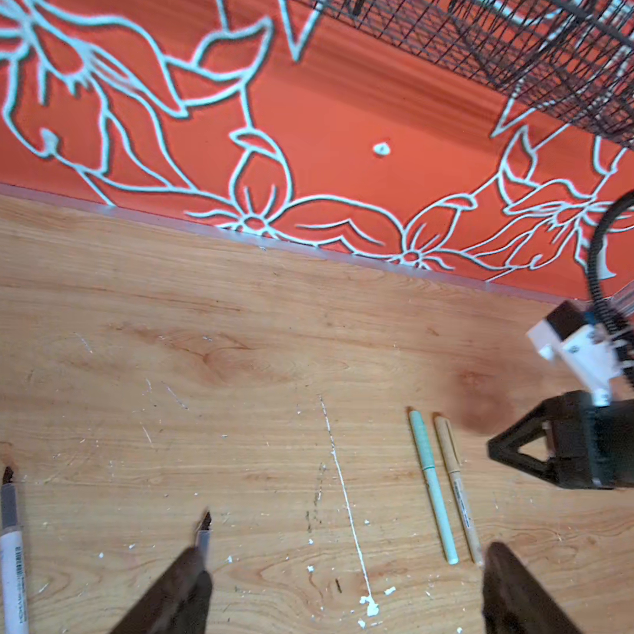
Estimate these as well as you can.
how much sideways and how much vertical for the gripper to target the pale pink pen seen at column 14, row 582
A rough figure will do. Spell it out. twenty centimetres left and fifteen centimetres down
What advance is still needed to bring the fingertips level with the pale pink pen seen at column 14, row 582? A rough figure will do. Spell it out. ten centimetres
